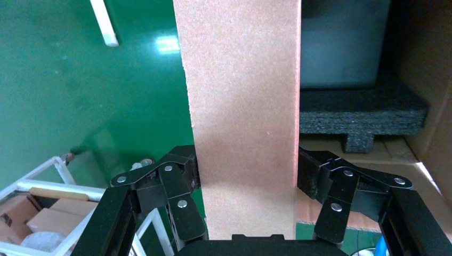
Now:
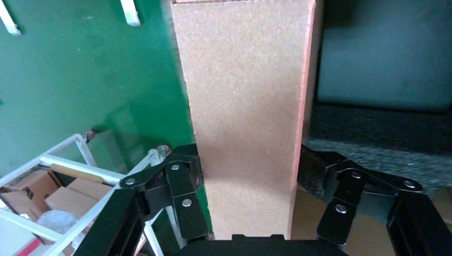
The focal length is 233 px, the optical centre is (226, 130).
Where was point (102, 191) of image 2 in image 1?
[88, 208]
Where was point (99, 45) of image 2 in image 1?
[78, 67]
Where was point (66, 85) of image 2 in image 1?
[43, 108]
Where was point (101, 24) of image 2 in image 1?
[80, 47]
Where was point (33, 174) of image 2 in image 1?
[10, 201]
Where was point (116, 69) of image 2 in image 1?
[95, 88]
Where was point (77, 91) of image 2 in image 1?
[54, 114]
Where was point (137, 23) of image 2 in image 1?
[115, 43]
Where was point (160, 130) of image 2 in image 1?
[142, 145]
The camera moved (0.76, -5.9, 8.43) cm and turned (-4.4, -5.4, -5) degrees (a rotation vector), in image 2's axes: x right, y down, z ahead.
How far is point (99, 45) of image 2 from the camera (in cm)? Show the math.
Same point in image 1: (78, 67)
Lens distortion: small
Corrected for the turn = (78, 67) rotated by (4.4, 5.4, 5) degrees = (110, 40)
Disparity in x = 110 - 99 = 11 px
Pixels from centre = 110 - 226 = -116 px
Depth = (focal length × move right - pixels from centre × move ahead) / disparity = (233 × 0.76 - (-116) × 8.43) / 11 = (177.08 - (-977.88)) / 11 = 1154.96 / 11 = 105.0 cm
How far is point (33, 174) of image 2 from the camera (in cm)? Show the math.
Same point in image 1: (10, 201)
Lens distortion: small
Corrected for the turn = (10, 201) rotated by (4.4, 5.4, 5) degrees = (47, 161)
Disparity in x = 47 - 33 = 14 px
Pixels from centre = 47 - 226 = -179 px
Depth = (focal length × move right - pixels from centre × move ahead) / disparity = (233 × 0.76 - (-179) × 8.43) / 14 = (177.08 - (-1508.97)) / 14 = 1686.05 / 14 = 120.4 cm
